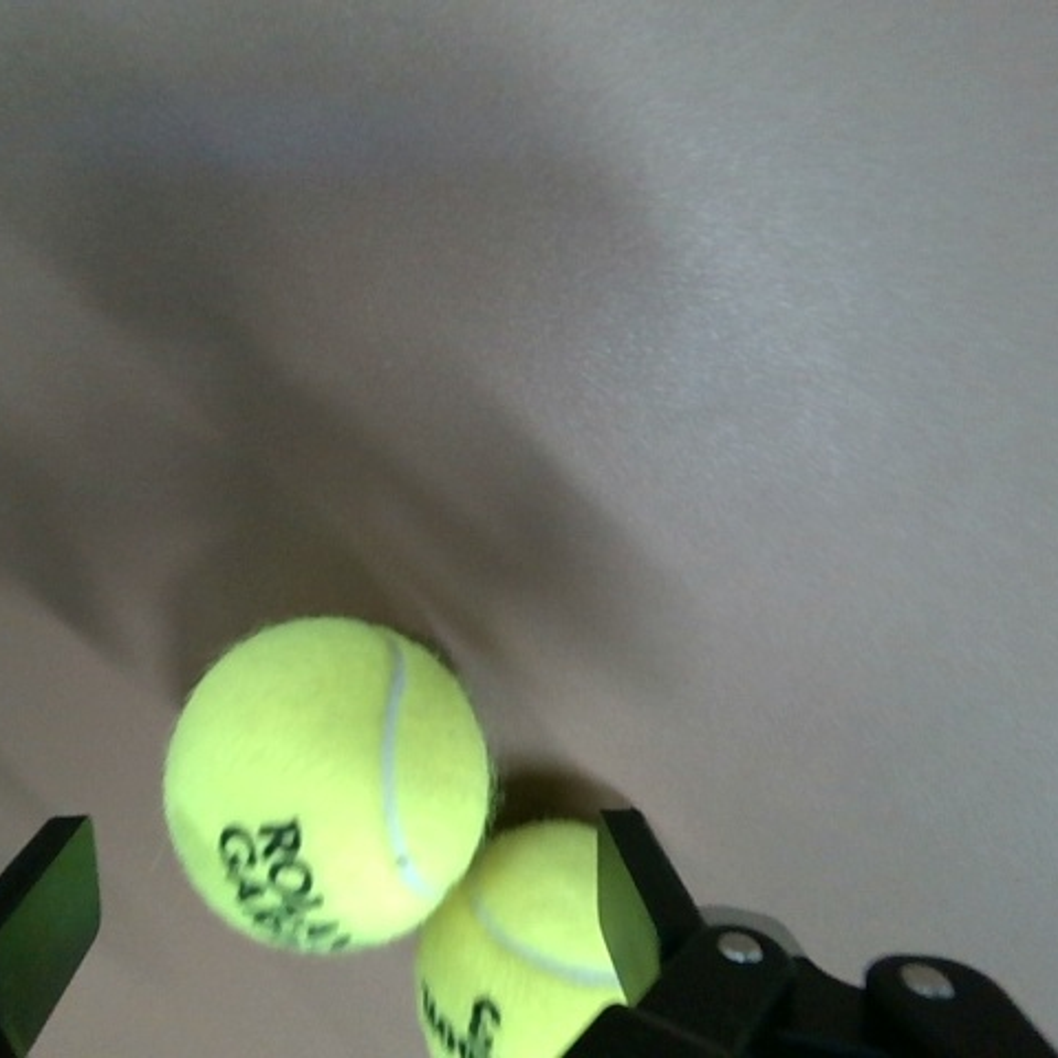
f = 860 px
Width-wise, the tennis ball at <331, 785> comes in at 6.2 cm.
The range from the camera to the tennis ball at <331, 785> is 14.6 cm.
